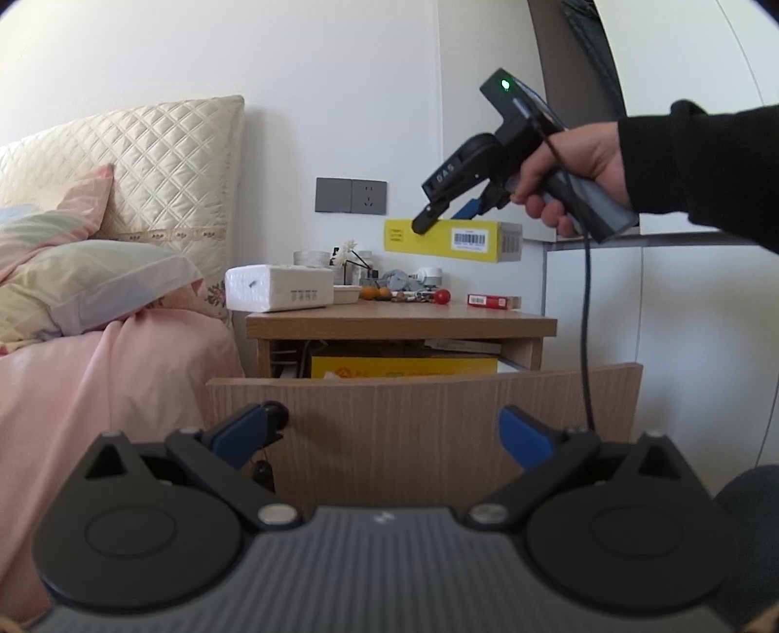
Suppose a half-photo thumbnail must include the white tissue pack. Which half, right or left, should it show?
1) left 2) right
1
Should someone behind the camera, looking the same way, grab the white tissue pack with their right or left hand if they want to reach across their body?
1) right 2) left
1
